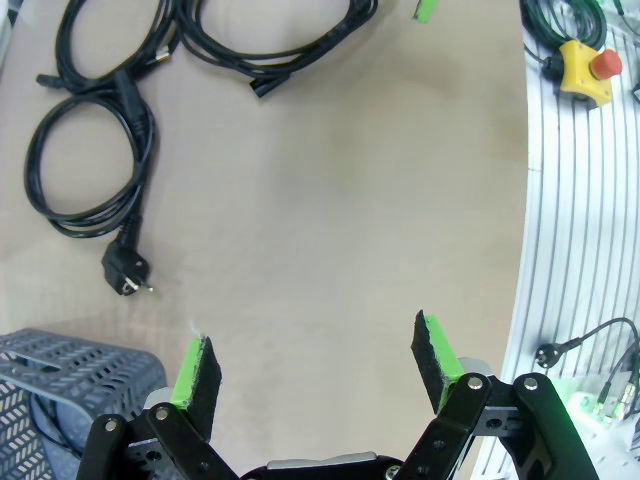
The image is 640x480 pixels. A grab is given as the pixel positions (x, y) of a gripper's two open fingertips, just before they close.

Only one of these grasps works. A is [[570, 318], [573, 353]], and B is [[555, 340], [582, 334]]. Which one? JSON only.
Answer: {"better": "A", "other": "slips"}

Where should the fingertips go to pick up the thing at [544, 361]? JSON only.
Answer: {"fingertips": [[561, 328], [565, 353]]}

